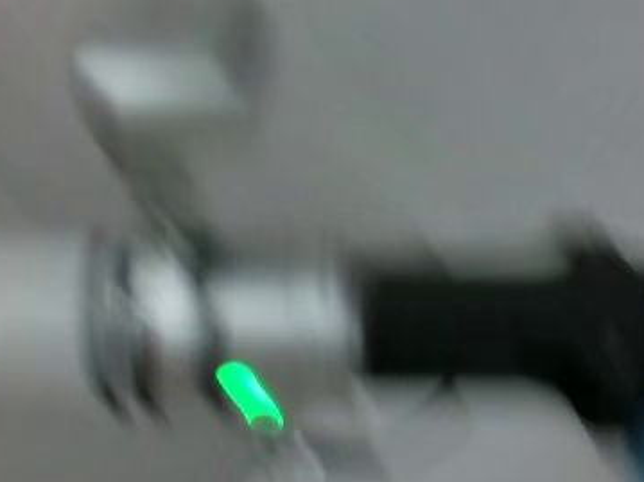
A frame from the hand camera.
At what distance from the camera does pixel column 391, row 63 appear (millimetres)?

717

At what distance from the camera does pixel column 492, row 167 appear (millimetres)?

741

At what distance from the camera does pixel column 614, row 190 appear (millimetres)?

690

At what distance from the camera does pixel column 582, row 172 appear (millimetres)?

695

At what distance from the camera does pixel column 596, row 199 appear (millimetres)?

707

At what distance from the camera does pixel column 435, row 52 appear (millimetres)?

685

